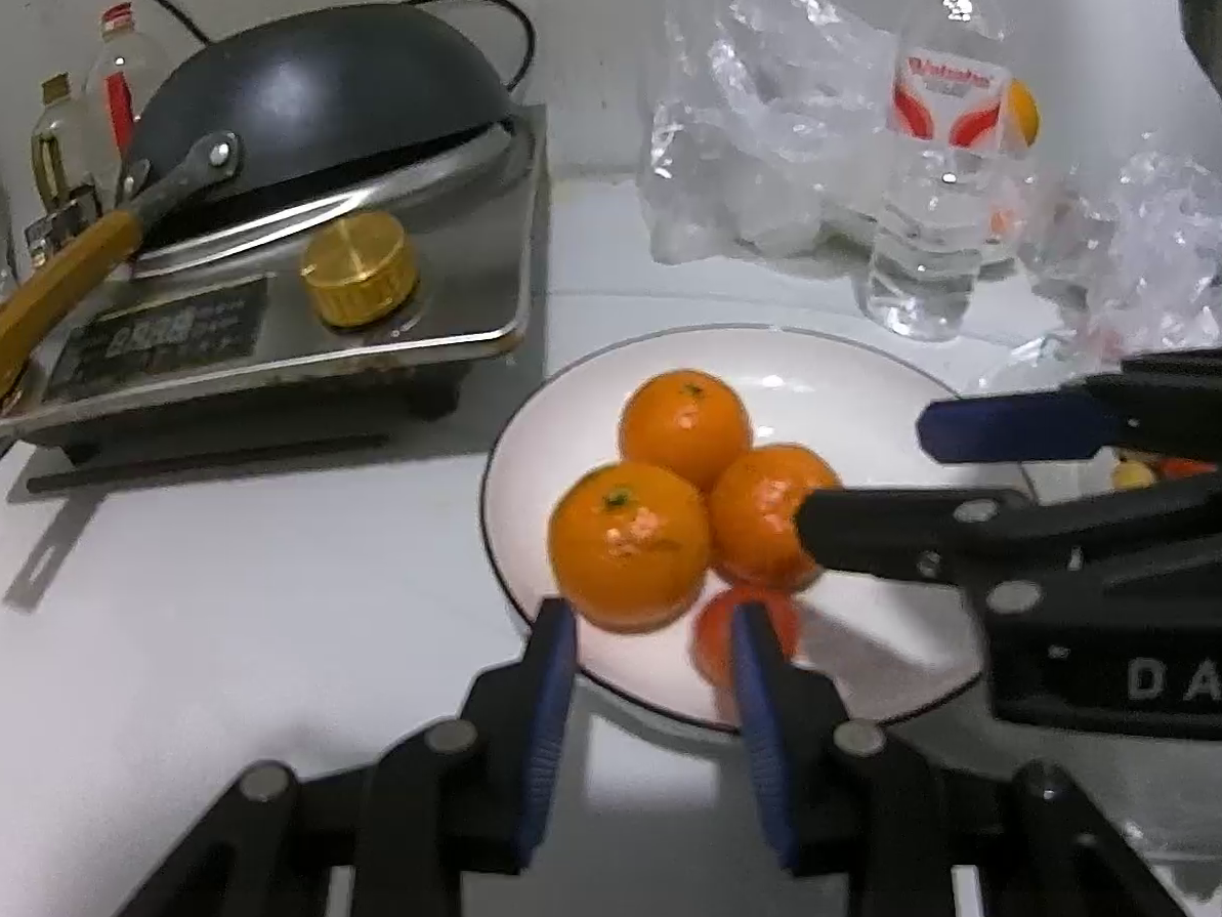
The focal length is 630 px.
Does a 3 in opening suffice to grasp the orange at pixel (631, 529) across its width?

yes

The small red tomato at pixel (711, 635) from the white plate at pixel (898, 650), distance?

It's about 2 in.

